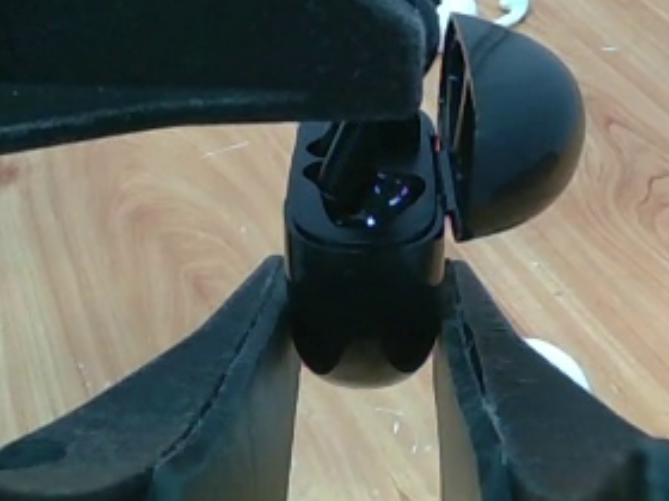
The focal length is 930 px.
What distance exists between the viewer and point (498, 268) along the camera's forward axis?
14.91 inches

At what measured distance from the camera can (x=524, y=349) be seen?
0.347 feet

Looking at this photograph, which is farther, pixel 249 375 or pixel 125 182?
pixel 125 182

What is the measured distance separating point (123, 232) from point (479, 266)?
0.513 feet

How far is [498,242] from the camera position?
1.271 feet

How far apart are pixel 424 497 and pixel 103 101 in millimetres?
245

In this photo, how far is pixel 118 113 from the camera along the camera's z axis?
10.2cm

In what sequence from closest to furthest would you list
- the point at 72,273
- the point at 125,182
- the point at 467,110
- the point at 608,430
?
1. the point at 608,430
2. the point at 467,110
3. the point at 72,273
4. the point at 125,182

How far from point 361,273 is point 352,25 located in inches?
1.23

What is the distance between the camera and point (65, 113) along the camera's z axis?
0.333 feet

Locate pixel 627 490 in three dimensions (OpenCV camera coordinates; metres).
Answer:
(0.012, 0.010, 0.039)

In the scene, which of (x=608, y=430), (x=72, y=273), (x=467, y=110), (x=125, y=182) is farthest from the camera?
(x=125, y=182)

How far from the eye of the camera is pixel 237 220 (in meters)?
0.413

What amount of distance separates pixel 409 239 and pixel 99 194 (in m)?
0.342

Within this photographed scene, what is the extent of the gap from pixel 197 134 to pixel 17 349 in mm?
133

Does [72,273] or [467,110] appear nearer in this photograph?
[467,110]

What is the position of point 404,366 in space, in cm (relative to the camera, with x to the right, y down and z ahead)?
(0.9, 1.5, 12.4)

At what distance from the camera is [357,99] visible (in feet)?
0.337

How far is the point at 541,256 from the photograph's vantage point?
380 mm

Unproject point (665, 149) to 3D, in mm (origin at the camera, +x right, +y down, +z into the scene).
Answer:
(151, -46, 412)

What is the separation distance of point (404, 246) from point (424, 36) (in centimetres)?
2.6

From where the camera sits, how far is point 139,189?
0.433m
